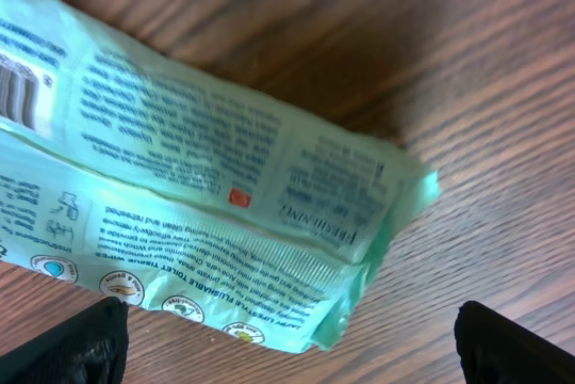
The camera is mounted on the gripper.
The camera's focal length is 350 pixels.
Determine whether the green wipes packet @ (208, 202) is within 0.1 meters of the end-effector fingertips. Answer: yes
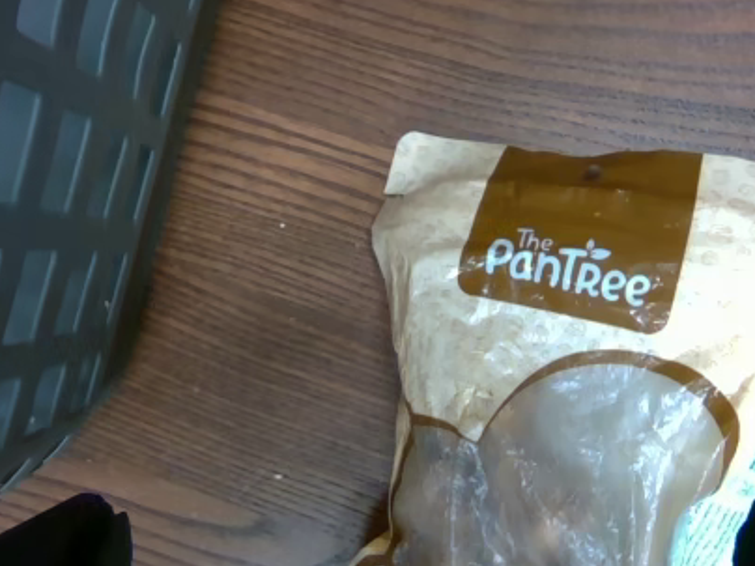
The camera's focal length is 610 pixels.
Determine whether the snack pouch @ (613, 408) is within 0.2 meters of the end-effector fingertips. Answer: yes
